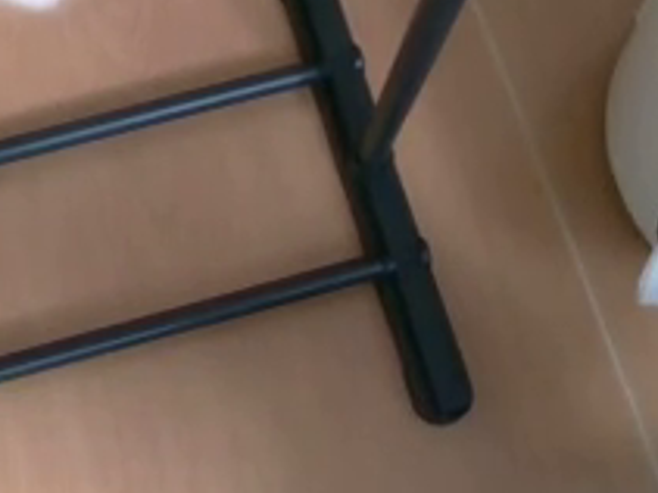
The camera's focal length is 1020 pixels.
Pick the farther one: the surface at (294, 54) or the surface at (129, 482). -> the surface at (294, 54)
